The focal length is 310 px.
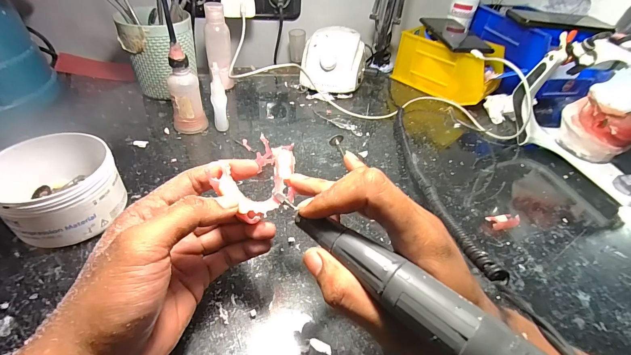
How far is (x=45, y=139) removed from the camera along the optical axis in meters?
0.300

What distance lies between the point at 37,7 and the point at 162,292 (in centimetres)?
59.6

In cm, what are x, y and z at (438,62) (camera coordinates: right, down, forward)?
(21.1, -19.7, 52.8)

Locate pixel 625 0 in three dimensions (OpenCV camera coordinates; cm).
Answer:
(74.4, -42.4, 73.9)

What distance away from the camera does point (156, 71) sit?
43.3 centimetres

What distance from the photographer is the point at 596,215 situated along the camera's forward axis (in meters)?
0.391

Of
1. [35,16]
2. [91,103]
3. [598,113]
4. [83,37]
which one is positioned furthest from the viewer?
[83,37]

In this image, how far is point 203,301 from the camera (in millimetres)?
247

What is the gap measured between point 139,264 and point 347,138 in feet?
1.084

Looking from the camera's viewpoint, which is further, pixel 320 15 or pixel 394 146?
pixel 320 15

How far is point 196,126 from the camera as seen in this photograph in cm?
41.2

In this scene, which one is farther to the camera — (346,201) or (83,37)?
(83,37)

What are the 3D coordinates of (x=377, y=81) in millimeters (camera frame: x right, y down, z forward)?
(120, -186, 597)

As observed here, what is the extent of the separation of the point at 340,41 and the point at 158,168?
1.163 ft

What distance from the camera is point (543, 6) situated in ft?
2.089

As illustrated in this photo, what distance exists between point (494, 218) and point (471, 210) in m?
0.026

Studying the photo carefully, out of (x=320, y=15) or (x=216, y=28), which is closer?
(x=216, y=28)

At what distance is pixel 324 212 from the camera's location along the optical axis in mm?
174

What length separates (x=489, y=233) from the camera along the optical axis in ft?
1.078

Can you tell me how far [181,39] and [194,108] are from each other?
0.112 meters

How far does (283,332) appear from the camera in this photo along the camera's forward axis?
237 millimetres

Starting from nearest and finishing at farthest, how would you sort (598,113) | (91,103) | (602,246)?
(602,246)
(598,113)
(91,103)

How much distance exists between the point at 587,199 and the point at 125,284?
1.678 ft
